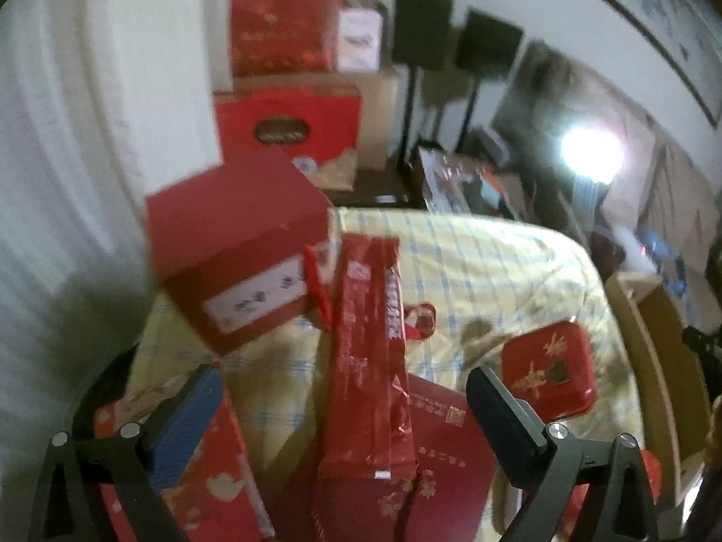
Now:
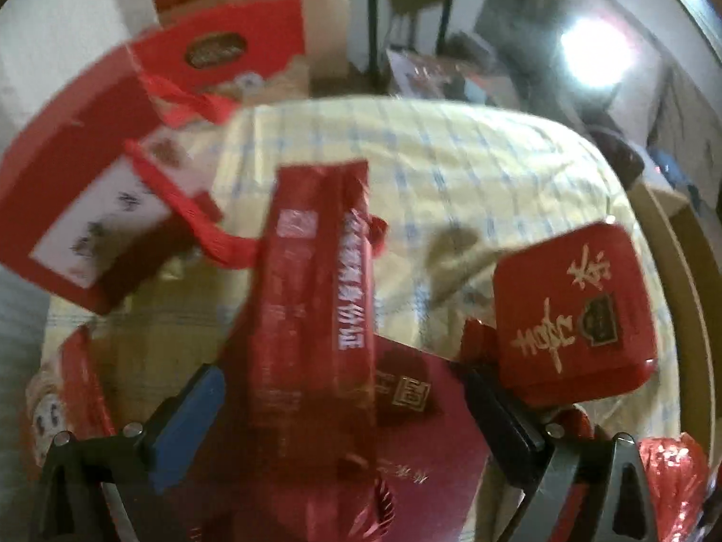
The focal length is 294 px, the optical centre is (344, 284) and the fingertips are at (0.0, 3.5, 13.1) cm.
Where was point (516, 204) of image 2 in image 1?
[517, 303]
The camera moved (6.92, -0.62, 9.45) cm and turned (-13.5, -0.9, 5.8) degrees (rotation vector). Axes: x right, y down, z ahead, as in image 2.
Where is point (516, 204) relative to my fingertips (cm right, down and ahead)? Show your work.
Match in image 1: (517, 303)
Lens distortion: too large to triangulate
Depth: about 19.2 cm
Right of the camera: about 13.2 cm
Down from the camera: about -6.1 cm
From the fingertips = (right, down, depth) - fingertips = (13.2, -6.1, 19.2) - (0.0, 3.5, 13.1) = (13.2, -9.6, 6.1) cm
Between the fingers? no
